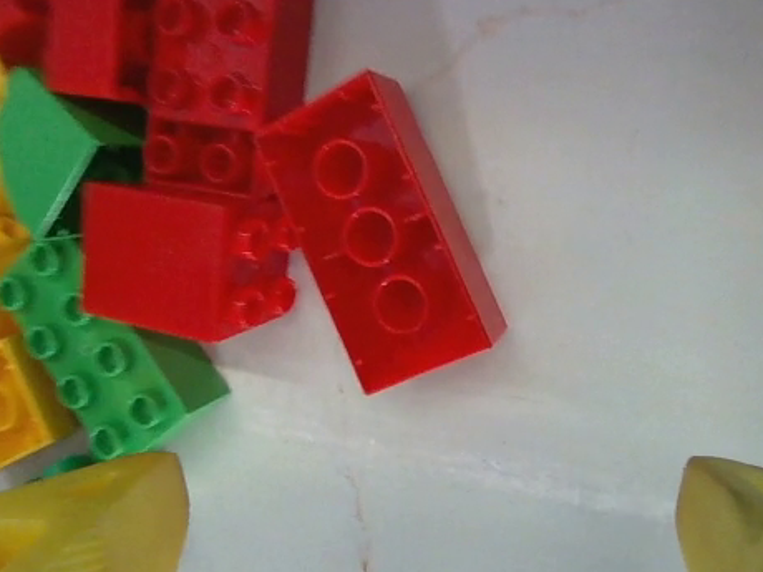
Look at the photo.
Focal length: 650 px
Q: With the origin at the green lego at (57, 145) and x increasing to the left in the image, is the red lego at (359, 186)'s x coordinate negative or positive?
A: Negative
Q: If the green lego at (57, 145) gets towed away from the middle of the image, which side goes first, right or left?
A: Left
